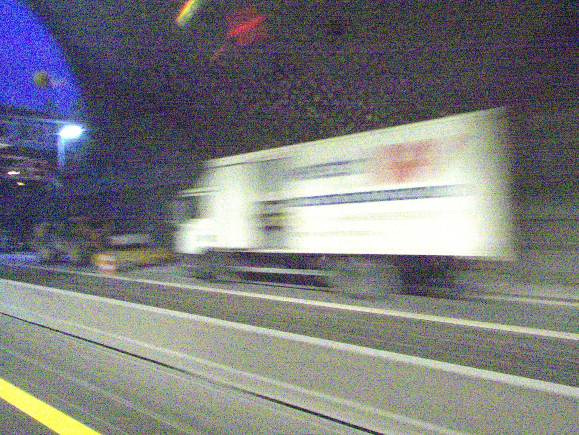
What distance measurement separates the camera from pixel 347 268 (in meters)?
7.05

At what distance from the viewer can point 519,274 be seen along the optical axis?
7955mm

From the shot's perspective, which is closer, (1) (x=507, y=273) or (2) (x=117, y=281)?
(1) (x=507, y=273)

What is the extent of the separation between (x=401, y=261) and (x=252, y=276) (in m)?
5.00

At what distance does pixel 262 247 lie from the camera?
823 cm

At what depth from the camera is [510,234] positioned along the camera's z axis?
828cm

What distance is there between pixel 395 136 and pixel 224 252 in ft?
17.3

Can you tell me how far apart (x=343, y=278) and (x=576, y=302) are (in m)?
4.35

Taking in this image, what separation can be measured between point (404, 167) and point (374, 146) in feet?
2.35

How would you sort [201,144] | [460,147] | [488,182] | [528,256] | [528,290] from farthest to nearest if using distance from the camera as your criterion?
[201,144] > [528,256] > [528,290] > [488,182] > [460,147]

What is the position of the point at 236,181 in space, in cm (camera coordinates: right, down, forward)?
(-123, -80, 847)

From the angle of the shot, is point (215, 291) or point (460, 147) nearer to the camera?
point (460, 147)

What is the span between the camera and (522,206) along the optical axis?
26.9 feet

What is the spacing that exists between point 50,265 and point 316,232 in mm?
11902

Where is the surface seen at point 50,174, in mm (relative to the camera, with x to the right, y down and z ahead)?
(-16573, -2829, 25907)

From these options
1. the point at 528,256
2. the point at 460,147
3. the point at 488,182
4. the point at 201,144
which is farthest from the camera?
the point at 201,144

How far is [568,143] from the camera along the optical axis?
747 centimetres

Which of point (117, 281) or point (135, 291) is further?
point (117, 281)

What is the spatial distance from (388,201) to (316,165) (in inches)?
66.6

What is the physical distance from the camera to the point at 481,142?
5.43m

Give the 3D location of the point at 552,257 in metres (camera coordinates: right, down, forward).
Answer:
(5.97, 0.86, 7.69)

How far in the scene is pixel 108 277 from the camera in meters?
10.7

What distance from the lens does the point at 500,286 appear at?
7.56m
